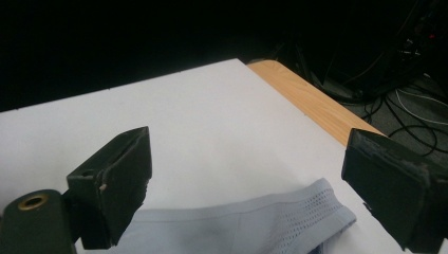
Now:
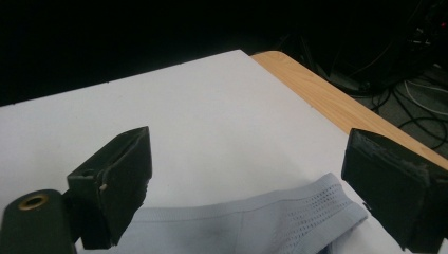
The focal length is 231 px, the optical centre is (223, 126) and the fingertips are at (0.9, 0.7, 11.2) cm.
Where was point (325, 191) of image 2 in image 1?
[318, 195]
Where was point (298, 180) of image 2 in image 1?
[292, 184]
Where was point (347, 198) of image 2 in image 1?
[337, 202]
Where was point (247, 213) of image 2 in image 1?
[244, 214]
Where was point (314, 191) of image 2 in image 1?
[307, 195]
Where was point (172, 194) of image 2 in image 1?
[171, 196]
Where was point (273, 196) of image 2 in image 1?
[268, 199]
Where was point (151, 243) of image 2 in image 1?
[153, 242]
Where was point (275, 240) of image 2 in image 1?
[269, 240]
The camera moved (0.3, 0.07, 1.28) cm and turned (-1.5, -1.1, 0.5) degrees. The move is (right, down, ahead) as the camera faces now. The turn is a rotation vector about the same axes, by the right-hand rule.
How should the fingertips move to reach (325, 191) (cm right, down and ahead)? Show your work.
In image 1: (318, 195)
Lens distortion: small
Corrected for the turn = (318, 195) rotated by (1.5, 1.1, -0.5) degrees = (323, 188)
Parallax in y = 188 - 191 = -3 px, too small to triangulate
Estimated depth ≈ 20.4 cm
Right of the camera = (x - centre x) × depth / focal length = (325 - 223) × 20.4 / 231 = 9.0 cm
Down from the camera = (y - centre y) × depth / focal length = (191 - 126) × 20.4 / 231 = 5.7 cm
Offset = (right, down, depth) - fingertips = (9.0, 5.7, 20.4) - (0.9, 0.7, 11.2) = (8.1, 5.0, 9.2) cm
Would the fingertips close on that exact spot? no
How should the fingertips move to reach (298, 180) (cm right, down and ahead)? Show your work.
In image 1: (292, 184)
Lens distortion: small
Corrected for the turn = (292, 184) rotated by (1.5, 1.1, -0.5) degrees = (297, 177)
Parallax in y = 177 - 180 = -3 px, too small to triangulate
Estimated depth ≈ 24.3 cm
Right of the camera = (x - centre x) × depth / focal length = (298 - 223) × 24.3 / 231 = 7.9 cm
Down from the camera = (y - centre y) × depth / focal length = (180 - 126) × 24.3 / 231 = 5.7 cm
Offset = (right, down, depth) - fingertips = (7.9, 5.7, 24.3) - (0.9, 0.7, 11.2) = (7.0, 5.0, 13.1) cm
Would the fingertips close on that exact spot? no
